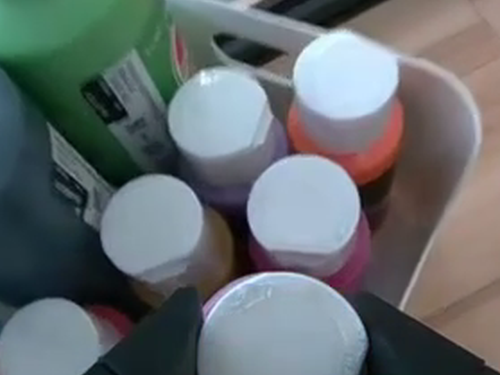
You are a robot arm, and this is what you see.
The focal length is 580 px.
i need the depth for the white-capped bottle near (282, 356) Answer: The camera is 87 millimeters from the white-capped bottle near (282, 356).
Please tell me the depth of the point at (180, 329) as seen from the camera. Answer: I'd say 85 millimeters.
Depth reading at the point at (332, 363)? Answer: Depth: 86 millimeters.
